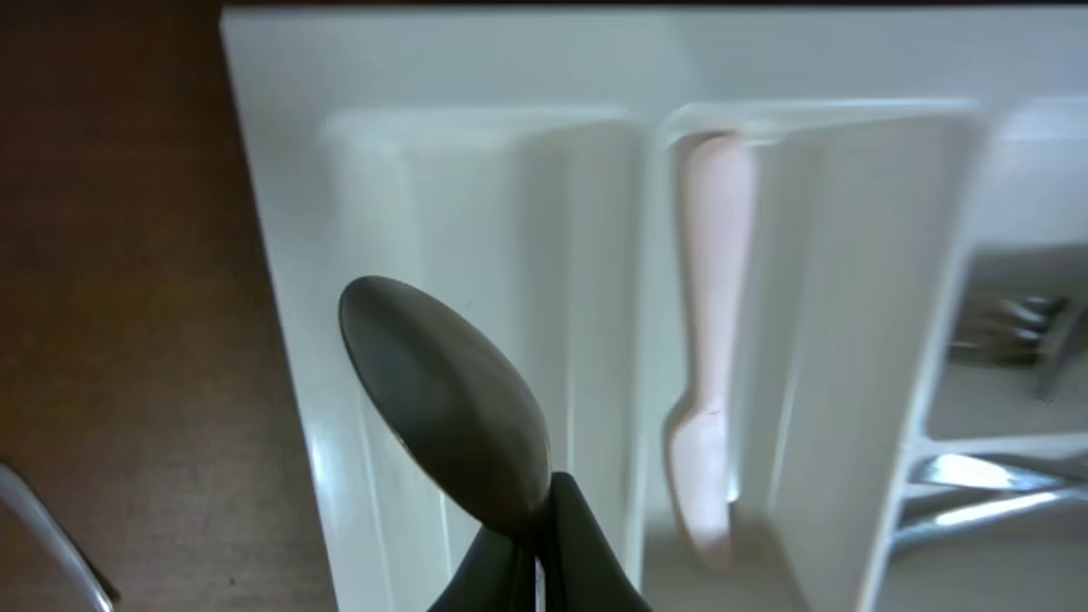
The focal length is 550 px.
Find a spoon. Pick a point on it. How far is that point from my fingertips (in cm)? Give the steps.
Where the fingertips would meet: at (540, 502), depth ≈ 9.5 cm
Spoon: at (447, 390), depth ≈ 7.9 cm
Forward = object depth − fingertip depth = 7.9 − 9.5 = -1.6 cm
Right of the fingertips ≈ -1.3 cm
Down from the fingertips ≈ -2.2 cm
Straight-line distance = √(forward² + right² + down²) = √((-1.6)² + (-1.3)² + (-2.2)²) = 3.0 cm
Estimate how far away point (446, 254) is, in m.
0.185
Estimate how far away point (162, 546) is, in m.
0.219
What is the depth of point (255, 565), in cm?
22.5
